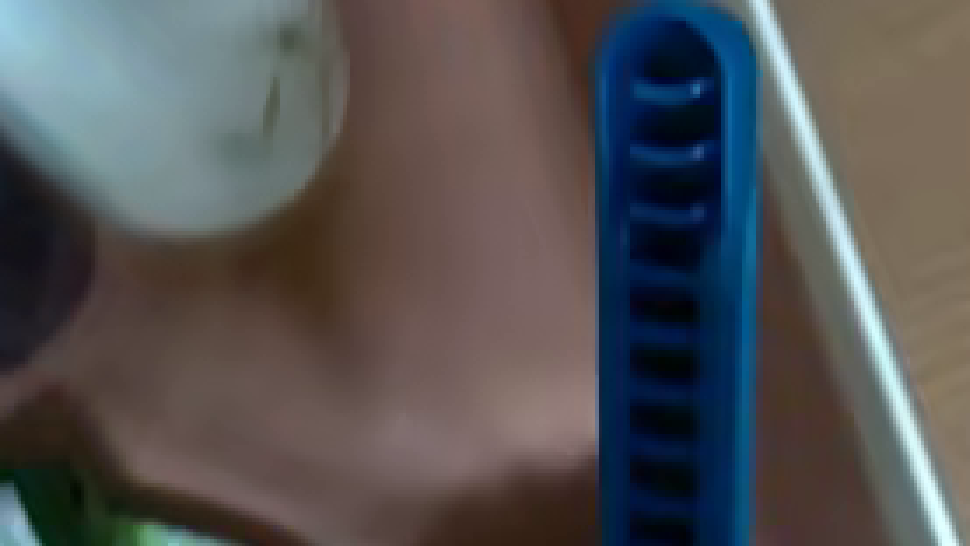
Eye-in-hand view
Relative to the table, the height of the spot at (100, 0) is 111 mm.
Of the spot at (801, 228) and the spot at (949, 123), the spot at (949, 123) is lower.
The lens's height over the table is 207 mm.
